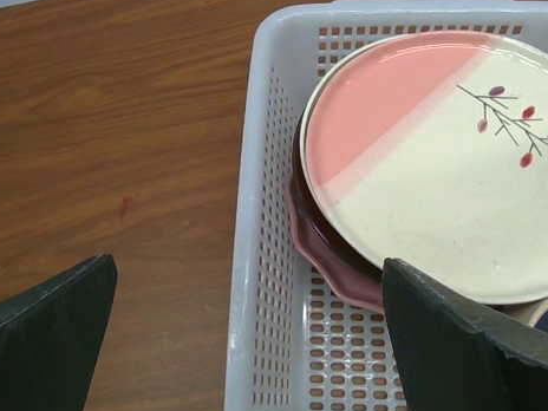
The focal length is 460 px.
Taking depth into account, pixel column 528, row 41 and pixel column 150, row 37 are 373 millimetres apart.
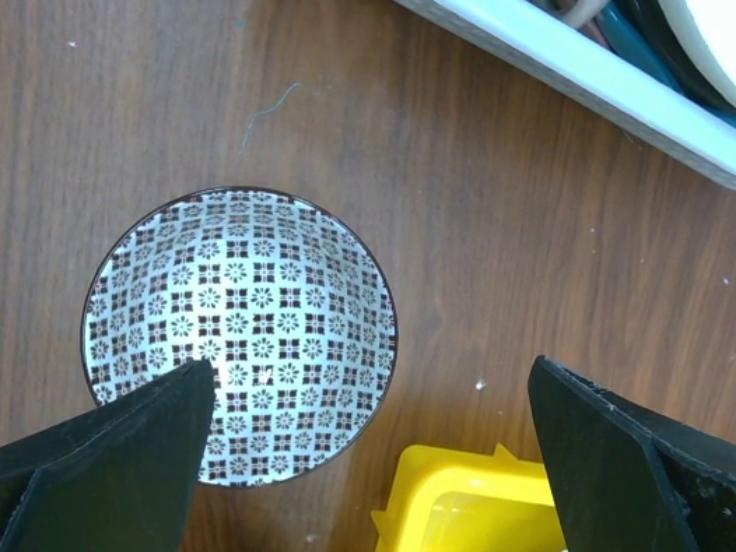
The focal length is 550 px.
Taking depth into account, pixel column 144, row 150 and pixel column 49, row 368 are 108 millimetres apart.
